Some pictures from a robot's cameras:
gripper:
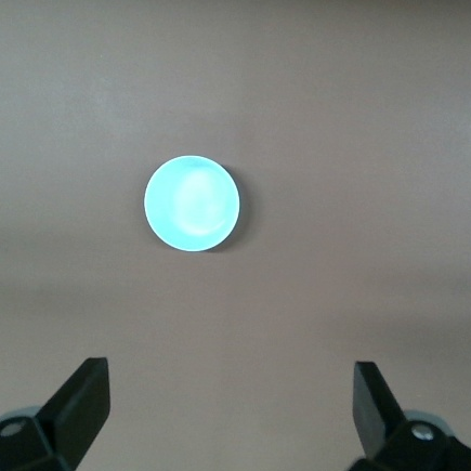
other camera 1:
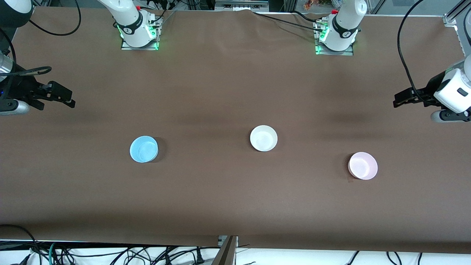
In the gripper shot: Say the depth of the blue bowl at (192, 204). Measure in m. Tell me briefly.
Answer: The blue bowl at (192, 204) is at a depth of 0.562 metres.
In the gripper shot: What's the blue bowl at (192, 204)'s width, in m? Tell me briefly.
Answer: The blue bowl at (192, 204) has a width of 0.120 metres.
